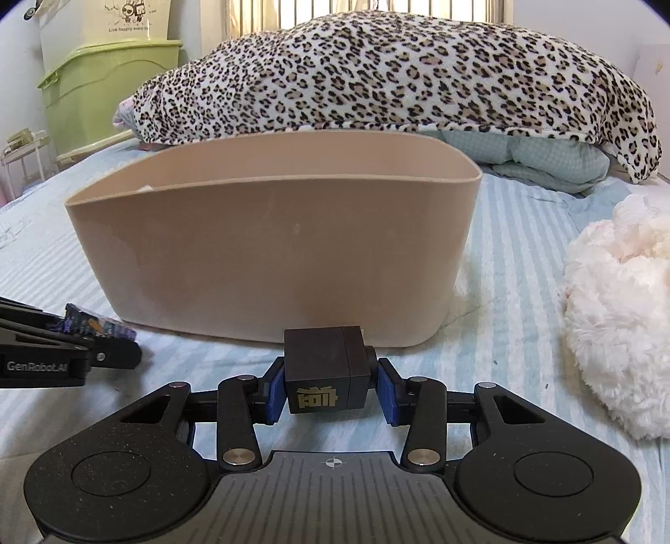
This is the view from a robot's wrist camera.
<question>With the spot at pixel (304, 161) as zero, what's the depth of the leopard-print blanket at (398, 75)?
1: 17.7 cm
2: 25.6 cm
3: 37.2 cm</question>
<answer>1</answer>
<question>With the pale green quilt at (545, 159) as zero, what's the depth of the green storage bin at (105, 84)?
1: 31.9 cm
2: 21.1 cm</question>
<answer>1</answer>
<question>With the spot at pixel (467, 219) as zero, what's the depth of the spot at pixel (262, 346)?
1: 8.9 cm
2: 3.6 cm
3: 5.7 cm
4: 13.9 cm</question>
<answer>3</answer>
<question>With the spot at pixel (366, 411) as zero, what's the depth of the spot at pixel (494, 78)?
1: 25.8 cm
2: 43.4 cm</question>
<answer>1</answer>
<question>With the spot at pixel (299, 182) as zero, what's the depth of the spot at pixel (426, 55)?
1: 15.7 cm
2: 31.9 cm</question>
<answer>2</answer>
